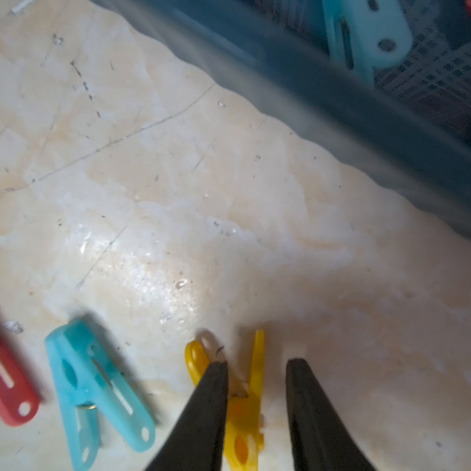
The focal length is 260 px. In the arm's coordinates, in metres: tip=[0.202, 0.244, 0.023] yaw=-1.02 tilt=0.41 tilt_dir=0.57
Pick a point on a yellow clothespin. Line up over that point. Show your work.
Yellow clothespin: pixel (245, 440)
Spot straight below the gripper: (254, 363)
Gap right in the picture ≈ -0.004 m
Gap up in the picture ≈ -0.023 m
Picture right, in the arm's axes = (cos(yaw), sin(yaw)) = (cos(-1.02), sin(-1.02)) = (0.523, -0.852)
Picture up, in the arm's axes = (-sin(yaw), cos(yaw)) = (0.852, 0.523)
Move = gap right × picture right + gap up × picture up = -0.004 × (0.523, -0.852) + (-0.023) × (0.852, 0.523) = (-0.022, -0.009) m
New position = tip + move = (0.202, 0.244) + (-0.022, -0.009) = (0.180, 0.235) m
Length of the move = √((-0.022)² + (-0.009)²) = 0.024 m
Lined up to begin with (within 0.02 m)? 0.024 ≥ 0.02, so no
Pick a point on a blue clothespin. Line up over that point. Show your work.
Blue clothespin: pixel (90, 385)
Spot straight below the gripper: (254, 363)
Gap right in the picture ≈ -0.062 m
Gap up in the picture ≈ -0.004 m
Picture right, in the arm's axes = (cos(yaw), sin(yaw)) = (cos(-1.02), sin(-1.02)) = (0.523, -0.852)
Picture up, in the arm's axes = (-sin(yaw), cos(yaw)) = (0.852, 0.523)
Move = gap right × picture right + gap up × picture up = -0.062 × (0.523, -0.852) + (-0.004) × (0.852, 0.523) = (-0.036, 0.051) m
New position = tip + move = (0.202, 0.244) + (-0.036, 0.051) = (0.166, 0.295) m
Length of the move = √((-0.036)² + 0.051²) = 0.062 m
Lined up to begin with (within 0.02 m)? 0.062 ≥ 0.02, so no
